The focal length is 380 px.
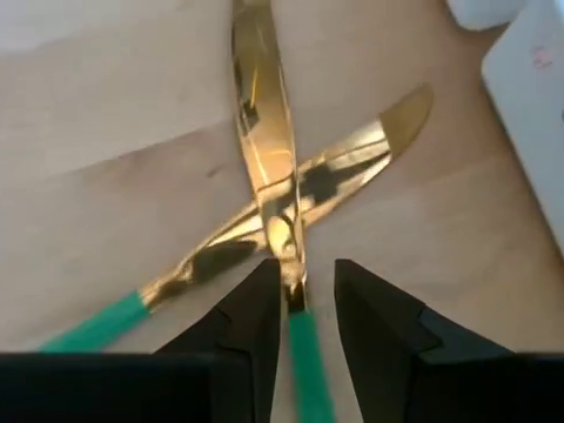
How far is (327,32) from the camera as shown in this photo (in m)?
0.148

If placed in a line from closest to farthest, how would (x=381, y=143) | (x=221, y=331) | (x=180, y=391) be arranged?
(x=180, y=391)
(x=221, y=331)
(x=381, y=143)

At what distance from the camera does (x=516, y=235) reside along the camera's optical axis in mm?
144

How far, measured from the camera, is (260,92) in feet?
0.443

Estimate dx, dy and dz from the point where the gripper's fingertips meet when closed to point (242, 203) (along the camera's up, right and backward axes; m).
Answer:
(0.023, -0.021, -0.021)

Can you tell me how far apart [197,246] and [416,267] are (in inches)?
3.04

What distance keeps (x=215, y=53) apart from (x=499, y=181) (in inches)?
4.65

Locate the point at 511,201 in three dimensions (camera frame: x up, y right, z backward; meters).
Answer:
(0.004, 0.087, -0.146)

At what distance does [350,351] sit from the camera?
0.306 ft

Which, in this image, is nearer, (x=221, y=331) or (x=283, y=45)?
(x=221, y=331)

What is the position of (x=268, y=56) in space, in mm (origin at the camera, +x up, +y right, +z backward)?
(56, -5, -138)

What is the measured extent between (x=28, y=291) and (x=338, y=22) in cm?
14.6

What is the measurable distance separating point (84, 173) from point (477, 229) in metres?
0.142

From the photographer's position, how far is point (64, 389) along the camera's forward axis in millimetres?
35

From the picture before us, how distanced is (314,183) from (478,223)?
6.4 centimetres

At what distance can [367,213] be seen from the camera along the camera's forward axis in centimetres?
13.8

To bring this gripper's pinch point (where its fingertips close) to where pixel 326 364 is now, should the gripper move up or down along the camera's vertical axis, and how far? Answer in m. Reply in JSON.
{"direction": "down", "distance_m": 0.031}

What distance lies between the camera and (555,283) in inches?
5.62

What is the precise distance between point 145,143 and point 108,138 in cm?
1.3

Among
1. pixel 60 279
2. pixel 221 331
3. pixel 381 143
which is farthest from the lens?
pixel 381 143

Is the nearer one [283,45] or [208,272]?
[208,272]

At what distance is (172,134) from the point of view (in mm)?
132

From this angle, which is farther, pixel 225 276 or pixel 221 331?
pixel 225 276

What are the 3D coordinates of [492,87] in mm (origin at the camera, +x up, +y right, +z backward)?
(47, 80, -145)

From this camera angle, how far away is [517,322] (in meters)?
0.138

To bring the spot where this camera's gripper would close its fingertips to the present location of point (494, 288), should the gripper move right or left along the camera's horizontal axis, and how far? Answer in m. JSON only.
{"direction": "right", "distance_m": 0.069}

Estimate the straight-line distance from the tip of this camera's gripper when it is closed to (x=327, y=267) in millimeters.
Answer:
24
